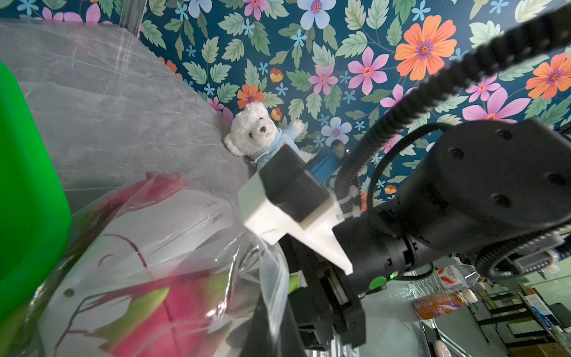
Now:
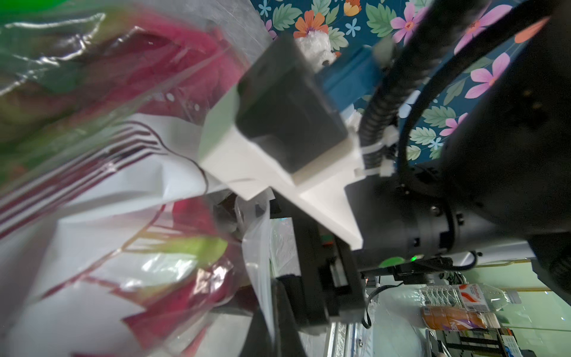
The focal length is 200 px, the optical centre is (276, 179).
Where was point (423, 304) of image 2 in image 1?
[414, 298]
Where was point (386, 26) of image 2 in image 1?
[306, 83]
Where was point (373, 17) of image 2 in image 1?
[294, 79]
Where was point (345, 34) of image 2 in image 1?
[278, 94]
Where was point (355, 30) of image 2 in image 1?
[284, 90]
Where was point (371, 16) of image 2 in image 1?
[292, 79]
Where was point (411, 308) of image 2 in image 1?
[401, 306]
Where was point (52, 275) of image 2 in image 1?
out of view
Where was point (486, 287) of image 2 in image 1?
[459, 266]
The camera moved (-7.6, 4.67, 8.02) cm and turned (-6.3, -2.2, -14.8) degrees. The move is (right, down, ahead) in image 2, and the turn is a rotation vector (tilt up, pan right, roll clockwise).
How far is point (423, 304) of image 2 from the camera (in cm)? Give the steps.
Match in image 1: (414, 298)
Lens distortion: small, but non-square pixels can throw off triangulation
Depth by eye ≈ 66.2 cm
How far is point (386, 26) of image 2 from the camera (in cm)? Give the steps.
Match in image 1: (306, 83)
Lens distortion: small, but non-square pixels can throw off triangulation
Depth by eye ≈ 46.3 cm
